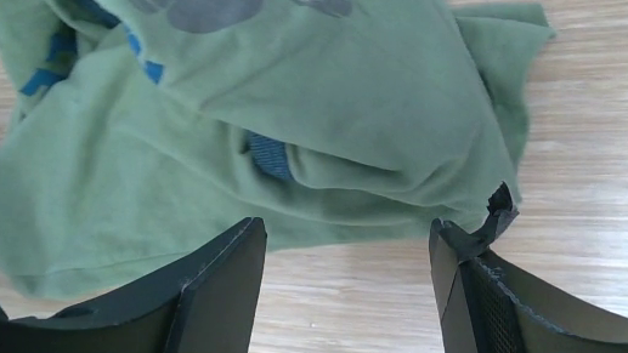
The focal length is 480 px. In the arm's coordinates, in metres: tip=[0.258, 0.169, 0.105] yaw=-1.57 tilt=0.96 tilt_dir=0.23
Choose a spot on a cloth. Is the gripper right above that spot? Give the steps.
Cloth: pixel (226, 55)
Going straight down, the gripper lands at: (387, 225)
Offset right in the picture: about -0.047 m
Offset up in the picture: about 0.063 m
Picture right, in the arm's axes = (cos(yaw), sin(yaw)) = (cos(-1.57), sin(-1.57)) = (0.001, -1.000)
Picture up, in the arm's axes = (-sin(yaw), cos(yaw)) = (1.000, 0.001)
Move = offset right * picture right + offset up * picture up = -0.047 * (0.001, -1.000) + 0.063 * (1.000, 0.001) = (0.063, 0.047) m
New position = tip + move = (0.258, 0.169) + (0.063, 0.047) = (0.321, 0.216) m
Length of the move = sqrt(0.063^2 + 0.047^2) = 0.079 m
Lined up (within 0.02 m)? 0.079 >= 0.02, so no
